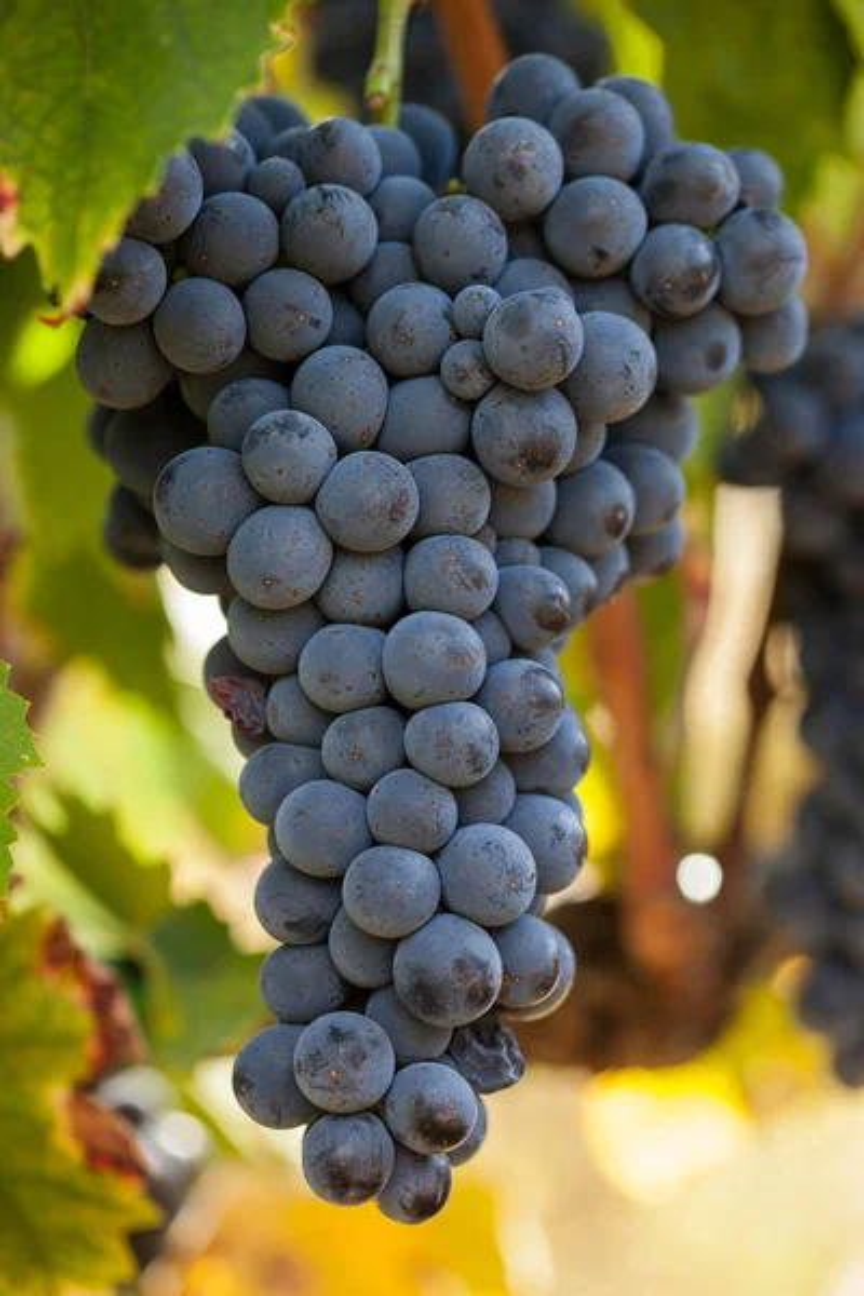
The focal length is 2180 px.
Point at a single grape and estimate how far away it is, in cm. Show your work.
Pixel: (612, 370)
Edge pixels: (597, 422), (623, 316)
Size in pixels = √((623 − 597)² + (422 − 316)²) = 109 px
Actual size ≈ 1.5 cm
Depth = focal length × actual size / size in pixels = 2180 × 1.5 / 109 = 30.0 cm
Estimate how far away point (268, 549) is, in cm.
28.5
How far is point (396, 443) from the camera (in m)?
0.297
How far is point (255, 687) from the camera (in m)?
0.301
